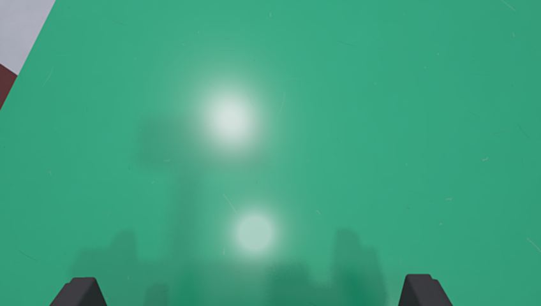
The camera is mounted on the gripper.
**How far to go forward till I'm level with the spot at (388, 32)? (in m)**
0.147 m

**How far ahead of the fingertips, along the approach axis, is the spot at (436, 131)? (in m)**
0.093 m

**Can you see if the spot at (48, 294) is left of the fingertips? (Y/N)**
Y

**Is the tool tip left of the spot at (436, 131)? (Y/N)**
Y

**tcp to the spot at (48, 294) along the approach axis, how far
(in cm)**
3.4 cm

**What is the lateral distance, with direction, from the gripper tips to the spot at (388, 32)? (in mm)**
right 86 mm

